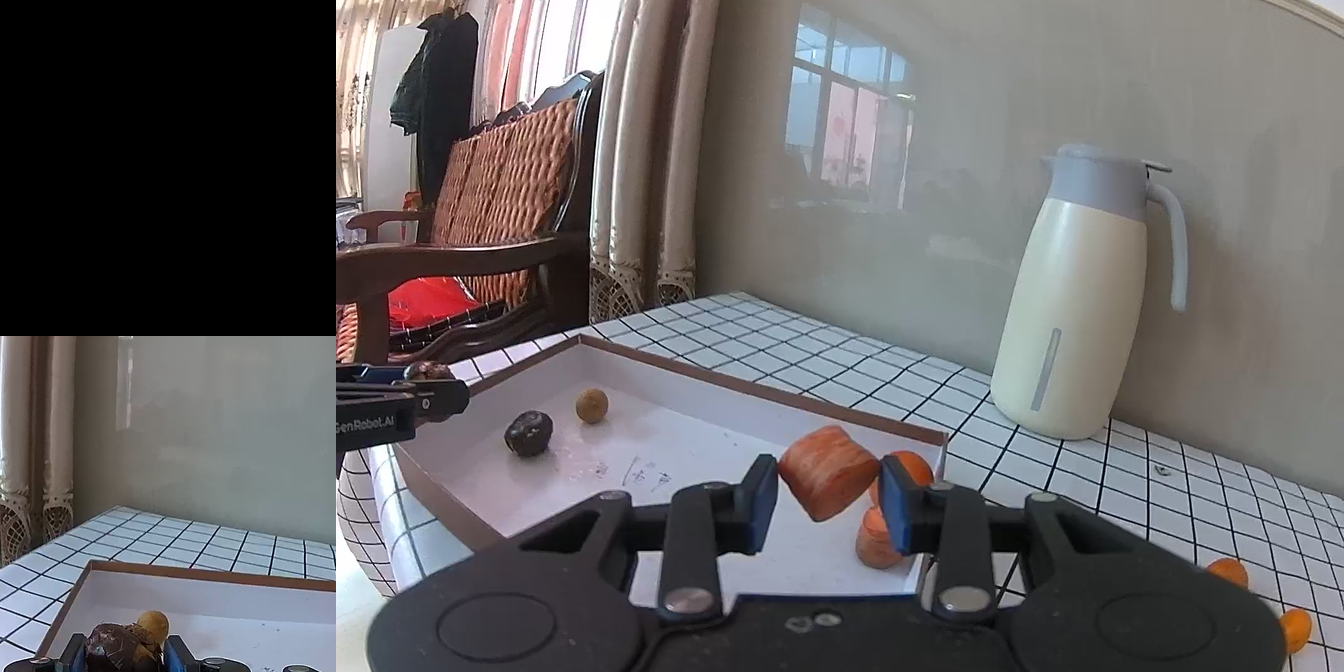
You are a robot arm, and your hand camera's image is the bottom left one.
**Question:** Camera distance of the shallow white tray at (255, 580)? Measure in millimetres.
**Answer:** 340 millimetres

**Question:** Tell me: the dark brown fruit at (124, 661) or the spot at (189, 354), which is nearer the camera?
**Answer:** the dark brown fruit at (124, 661)

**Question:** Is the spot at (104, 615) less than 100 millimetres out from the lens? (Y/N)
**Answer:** N

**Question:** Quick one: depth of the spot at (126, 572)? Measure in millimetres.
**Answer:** 339 millimetres

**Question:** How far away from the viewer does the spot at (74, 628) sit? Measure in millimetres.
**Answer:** 270 millimetres

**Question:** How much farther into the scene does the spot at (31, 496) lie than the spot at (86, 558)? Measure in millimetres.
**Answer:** 192 millimetres

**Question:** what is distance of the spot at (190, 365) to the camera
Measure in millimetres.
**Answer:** 638 millimetres

